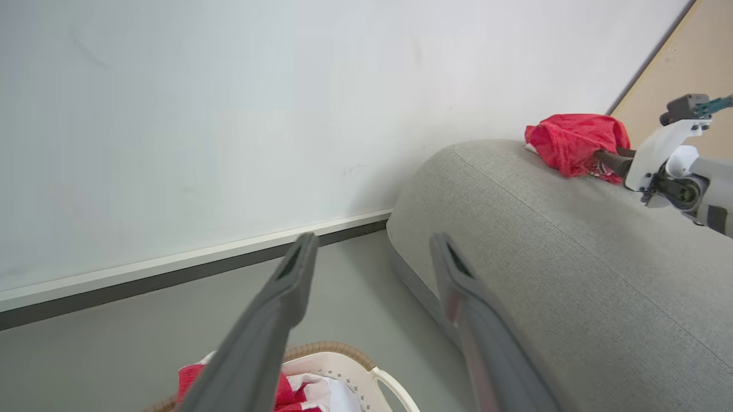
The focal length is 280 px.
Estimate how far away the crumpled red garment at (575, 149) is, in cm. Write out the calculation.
True span ≈ 10.3 cm
Edges: (572, 177), (581, 114)
Span in pixels = √((581 − 572)² + (177 − 114)²) = 64 px
Depth = focal length × true span ÷ span in pixels = 280 × 10.3 ÷ 64 = 45.1 cm
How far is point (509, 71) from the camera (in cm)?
65.9
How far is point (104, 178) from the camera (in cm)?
32.1
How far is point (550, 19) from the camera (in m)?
0.61
